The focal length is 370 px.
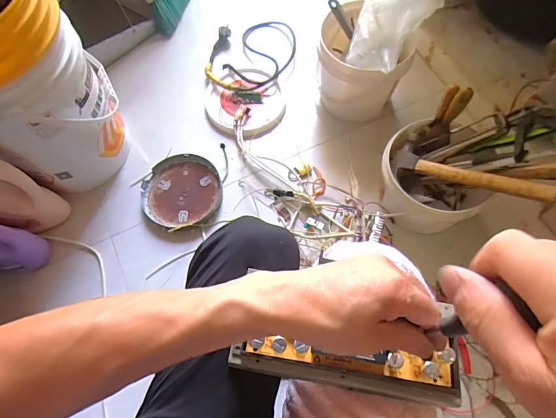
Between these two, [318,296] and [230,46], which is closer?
[318,296]

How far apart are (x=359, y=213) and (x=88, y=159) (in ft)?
2.128

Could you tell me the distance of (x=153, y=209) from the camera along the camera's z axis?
0.920m

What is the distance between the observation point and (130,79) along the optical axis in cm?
107.9

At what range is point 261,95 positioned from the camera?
102.7 cm

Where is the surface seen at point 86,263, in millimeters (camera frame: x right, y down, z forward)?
(-455, 130, 881)

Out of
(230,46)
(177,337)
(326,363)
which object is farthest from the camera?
(230,46)

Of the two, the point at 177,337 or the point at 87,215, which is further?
the point at 87,215

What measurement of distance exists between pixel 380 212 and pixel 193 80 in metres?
0.693

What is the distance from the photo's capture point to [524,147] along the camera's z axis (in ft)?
2.297

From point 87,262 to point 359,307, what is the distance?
2.655 feet

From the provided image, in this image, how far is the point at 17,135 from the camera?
2.335 feet

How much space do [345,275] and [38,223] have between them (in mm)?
877

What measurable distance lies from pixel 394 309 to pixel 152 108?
0.990m

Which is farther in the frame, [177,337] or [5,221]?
[5,221]

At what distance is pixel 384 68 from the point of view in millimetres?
793

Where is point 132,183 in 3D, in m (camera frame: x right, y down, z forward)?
(-0.371, -0.066, 0.947)

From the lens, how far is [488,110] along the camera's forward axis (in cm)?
92.4

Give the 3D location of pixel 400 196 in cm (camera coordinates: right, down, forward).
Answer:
(25.7, -2.5, 77.8)

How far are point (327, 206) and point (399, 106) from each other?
1.289 ft

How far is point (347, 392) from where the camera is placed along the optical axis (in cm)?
37.8

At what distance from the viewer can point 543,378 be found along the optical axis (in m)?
0.153

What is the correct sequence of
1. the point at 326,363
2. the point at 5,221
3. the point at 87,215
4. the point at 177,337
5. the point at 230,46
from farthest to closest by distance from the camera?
the point at 230,46 > the point at 87,215 > the point at 5,221 > the point at 326,363 > the point at 177,337
